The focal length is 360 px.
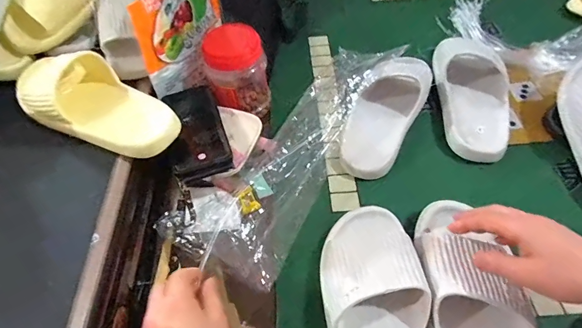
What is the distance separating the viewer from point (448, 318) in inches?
15.24

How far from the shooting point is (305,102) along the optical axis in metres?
0.593

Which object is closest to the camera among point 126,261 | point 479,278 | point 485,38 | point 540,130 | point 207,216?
point 479,278

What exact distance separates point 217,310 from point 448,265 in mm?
246

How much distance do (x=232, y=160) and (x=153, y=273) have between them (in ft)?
0.576

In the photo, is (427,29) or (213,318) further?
(427,29)

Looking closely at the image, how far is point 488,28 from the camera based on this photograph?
2.314ft

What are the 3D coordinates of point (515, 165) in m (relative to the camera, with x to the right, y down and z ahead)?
(0.336, 0.002, 0.539)

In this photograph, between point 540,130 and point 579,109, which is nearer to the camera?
point 579,109

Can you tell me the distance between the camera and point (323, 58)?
26.91 inches

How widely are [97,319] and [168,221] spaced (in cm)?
13.8

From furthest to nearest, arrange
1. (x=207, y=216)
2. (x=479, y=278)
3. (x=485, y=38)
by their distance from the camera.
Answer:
1. (x=485, y=38)
2. (x=207, y=216)
3. (x=479, y=278)

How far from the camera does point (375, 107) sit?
0.580 meters

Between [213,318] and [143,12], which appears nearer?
[213,318]

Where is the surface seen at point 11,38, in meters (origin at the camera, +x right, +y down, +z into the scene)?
(-0.408, -0.183, 0.526)

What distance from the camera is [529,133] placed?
0.557 meters

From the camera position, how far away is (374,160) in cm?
52.2

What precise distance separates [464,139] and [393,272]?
0.261 metres

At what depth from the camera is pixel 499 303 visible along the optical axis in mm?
359

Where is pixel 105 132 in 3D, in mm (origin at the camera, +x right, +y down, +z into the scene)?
(-225, -38, 439)

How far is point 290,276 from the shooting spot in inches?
17.32

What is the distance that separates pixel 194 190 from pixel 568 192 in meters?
0.522

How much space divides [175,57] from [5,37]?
252 mm
